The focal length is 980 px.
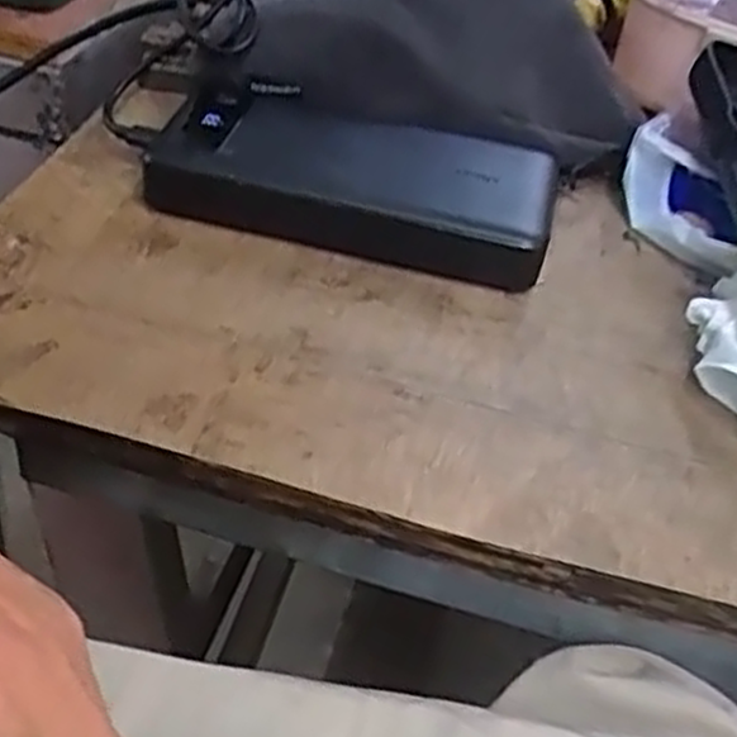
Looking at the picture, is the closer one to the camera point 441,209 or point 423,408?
point 423,408

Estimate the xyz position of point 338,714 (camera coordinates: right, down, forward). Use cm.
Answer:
(-0.8, 9.5, 27.0)

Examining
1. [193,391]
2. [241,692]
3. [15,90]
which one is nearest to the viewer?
[241,692]

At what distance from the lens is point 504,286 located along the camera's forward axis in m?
0.37

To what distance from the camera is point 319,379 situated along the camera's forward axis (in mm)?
320

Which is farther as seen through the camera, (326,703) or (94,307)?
(94,307)

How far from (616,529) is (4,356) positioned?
0.20 m

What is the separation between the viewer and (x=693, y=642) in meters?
0.32

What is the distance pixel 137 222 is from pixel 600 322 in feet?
0.59

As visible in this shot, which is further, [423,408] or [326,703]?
[423,408]

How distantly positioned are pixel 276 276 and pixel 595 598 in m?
0.16

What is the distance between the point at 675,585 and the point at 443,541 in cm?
6.4

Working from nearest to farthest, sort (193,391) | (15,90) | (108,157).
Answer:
(193,391) < (108,157) < (15,90)

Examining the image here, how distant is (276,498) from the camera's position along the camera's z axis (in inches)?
11.40

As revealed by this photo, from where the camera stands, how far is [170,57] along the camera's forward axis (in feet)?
1.48

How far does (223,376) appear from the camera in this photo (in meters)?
0.32

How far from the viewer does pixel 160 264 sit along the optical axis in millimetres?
355

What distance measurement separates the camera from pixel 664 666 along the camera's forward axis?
1.044ft

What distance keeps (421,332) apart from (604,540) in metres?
0.10

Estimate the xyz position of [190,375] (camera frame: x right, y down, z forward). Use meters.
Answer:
(-0.058, 0.002, 0.313)

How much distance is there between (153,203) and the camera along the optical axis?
379 mm

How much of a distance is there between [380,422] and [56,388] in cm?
10.2

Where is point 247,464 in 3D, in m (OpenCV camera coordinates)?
(-0.036, 0.028, 0.286)
